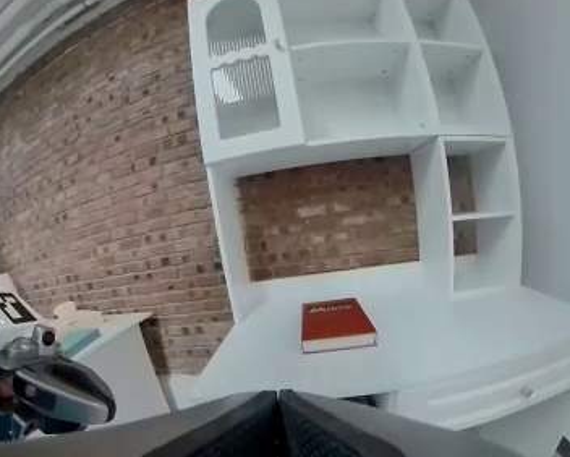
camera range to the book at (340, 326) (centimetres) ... 55
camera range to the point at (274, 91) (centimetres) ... 70
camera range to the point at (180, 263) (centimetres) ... 107
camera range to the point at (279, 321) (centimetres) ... 71
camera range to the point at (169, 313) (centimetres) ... 108
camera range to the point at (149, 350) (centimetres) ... 110
